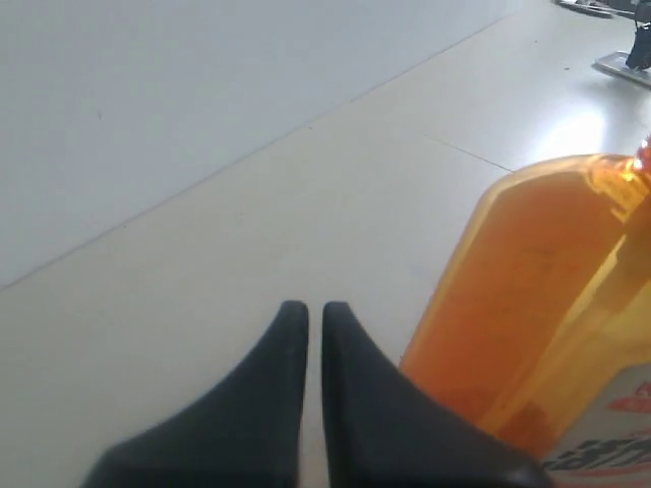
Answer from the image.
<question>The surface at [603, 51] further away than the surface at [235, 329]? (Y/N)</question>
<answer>Y.</answer>
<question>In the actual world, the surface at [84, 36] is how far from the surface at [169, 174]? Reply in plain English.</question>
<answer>About 13.9 centimeters.</answer>
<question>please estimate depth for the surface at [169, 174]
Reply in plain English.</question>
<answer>Close to 40.8 centimeters.</answer>
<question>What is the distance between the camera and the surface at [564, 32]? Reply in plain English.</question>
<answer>It's 118.5 centimeters away.</answer>
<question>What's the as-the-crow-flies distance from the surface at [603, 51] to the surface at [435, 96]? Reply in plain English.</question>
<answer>60.0 centimeters or so.</answer>
